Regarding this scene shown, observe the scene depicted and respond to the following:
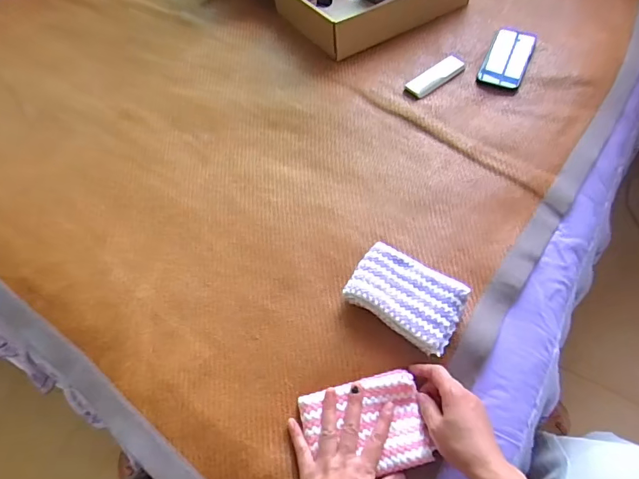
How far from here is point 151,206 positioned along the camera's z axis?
0.705 m

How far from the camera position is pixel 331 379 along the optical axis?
21.99 inches

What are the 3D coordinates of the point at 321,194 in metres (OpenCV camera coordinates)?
(0.004, -0.073, 0.709)

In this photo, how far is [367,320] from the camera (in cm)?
59.2

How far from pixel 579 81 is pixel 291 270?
626mm

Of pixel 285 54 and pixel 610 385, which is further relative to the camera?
pixel 610 385

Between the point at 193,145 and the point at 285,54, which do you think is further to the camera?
the point at 285,54

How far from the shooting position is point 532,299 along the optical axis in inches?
23.82

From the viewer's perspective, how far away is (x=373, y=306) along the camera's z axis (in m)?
0.573

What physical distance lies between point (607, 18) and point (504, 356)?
0.753 m

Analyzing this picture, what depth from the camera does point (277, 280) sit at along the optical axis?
2.060 feet

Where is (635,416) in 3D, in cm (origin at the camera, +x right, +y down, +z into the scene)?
(73.6, 41.2, 101.1)

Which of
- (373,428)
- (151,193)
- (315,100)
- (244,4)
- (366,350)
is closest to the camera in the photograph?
(373,428)

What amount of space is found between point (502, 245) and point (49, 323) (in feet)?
2.159

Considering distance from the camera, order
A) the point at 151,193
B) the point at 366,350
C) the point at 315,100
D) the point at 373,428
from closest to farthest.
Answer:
1. the point at 373,428
2. the point at 366,350
3. the point at 151,193
4. the point at 315,100

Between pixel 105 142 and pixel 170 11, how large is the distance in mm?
434

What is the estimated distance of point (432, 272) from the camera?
0.596 metres

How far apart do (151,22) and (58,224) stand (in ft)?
1.835

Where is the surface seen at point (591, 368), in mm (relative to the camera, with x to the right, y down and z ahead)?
(700, 332, 1119)

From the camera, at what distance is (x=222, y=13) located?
101.1cm

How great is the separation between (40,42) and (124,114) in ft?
1.087

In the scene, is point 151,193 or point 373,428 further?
point 151,193

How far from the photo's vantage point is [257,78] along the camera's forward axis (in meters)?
0.866
